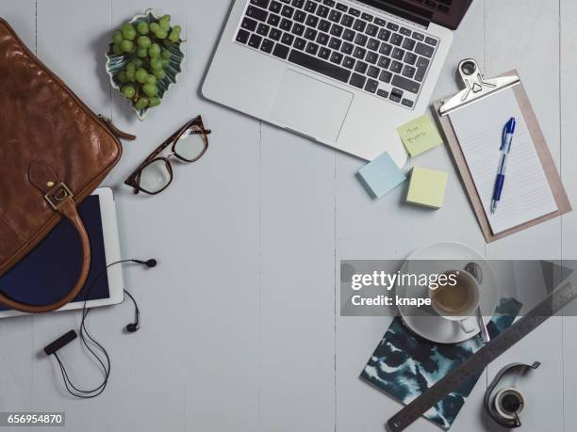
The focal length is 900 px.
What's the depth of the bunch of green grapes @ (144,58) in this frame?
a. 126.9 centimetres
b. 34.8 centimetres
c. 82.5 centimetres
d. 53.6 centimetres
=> a
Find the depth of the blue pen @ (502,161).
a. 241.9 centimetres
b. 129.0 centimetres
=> b
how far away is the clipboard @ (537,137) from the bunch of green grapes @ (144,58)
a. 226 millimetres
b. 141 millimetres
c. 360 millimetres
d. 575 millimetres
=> d
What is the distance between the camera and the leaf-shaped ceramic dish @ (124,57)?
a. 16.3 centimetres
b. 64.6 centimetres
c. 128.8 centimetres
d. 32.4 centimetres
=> c
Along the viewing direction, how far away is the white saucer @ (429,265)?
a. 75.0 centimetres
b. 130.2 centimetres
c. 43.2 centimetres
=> b
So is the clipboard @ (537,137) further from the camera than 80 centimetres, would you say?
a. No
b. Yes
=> b
